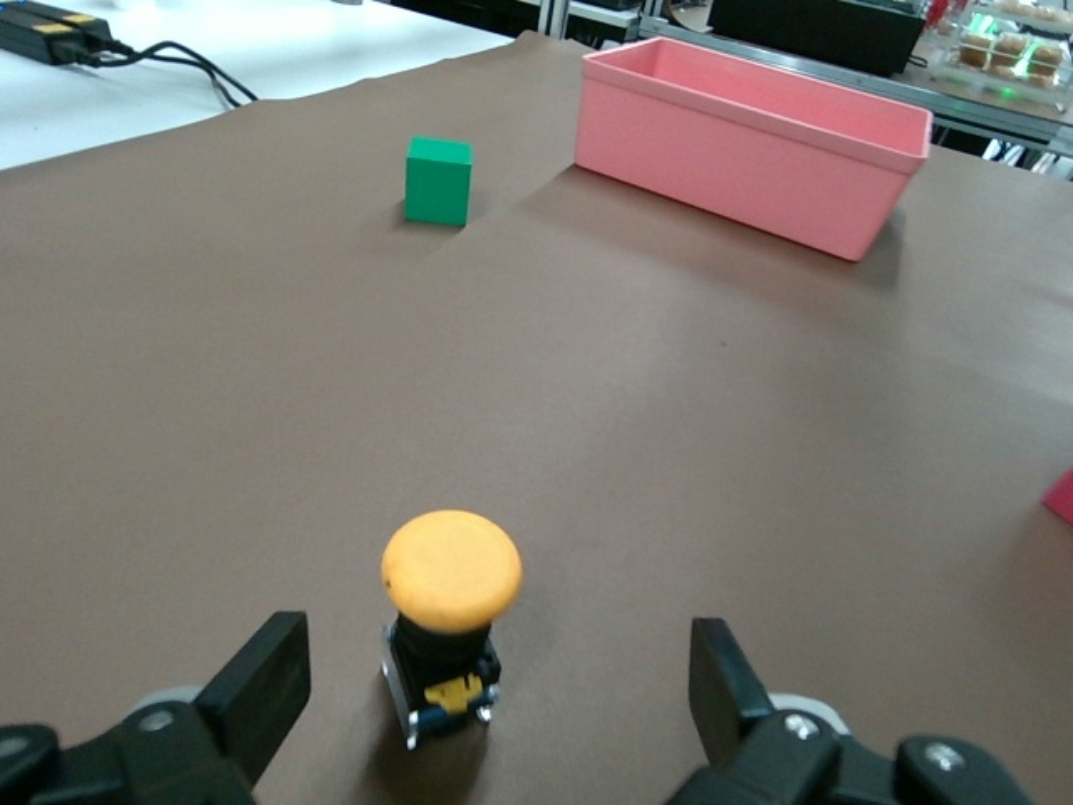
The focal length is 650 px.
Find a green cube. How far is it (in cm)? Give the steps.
Location: (438, 163)
Opposite edges: (434, 221), (441, 140)
Size in pixels = sqrt((441 - 434)^2 + (221 - 140)^2) = 81 px
True size: about 6.3 cm
Distance from the camera = focal length * true size / size in pixels = 650 * 6.3 / 81 = 50.6 cm
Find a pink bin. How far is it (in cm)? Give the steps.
Location: (798, 158)
Opposite edges: (582, 100), (903, 189)
Size in pixels = sqrt((903 - 582)^2 + (189 - 100)^2) = 333 px
True size: about 29.8 cm
Distance from the camera = focal length * true size / size in pixels = 650 * 29.8 / 333 = 58.2 cm
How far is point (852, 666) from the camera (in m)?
0.262
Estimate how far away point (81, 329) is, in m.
0.342
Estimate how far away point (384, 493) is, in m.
0.291
